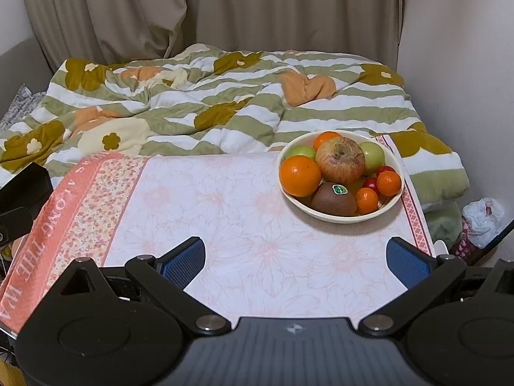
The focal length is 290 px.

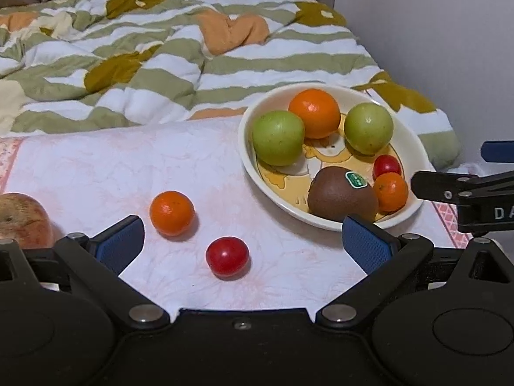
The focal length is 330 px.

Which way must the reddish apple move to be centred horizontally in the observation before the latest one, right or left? left
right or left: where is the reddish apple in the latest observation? left
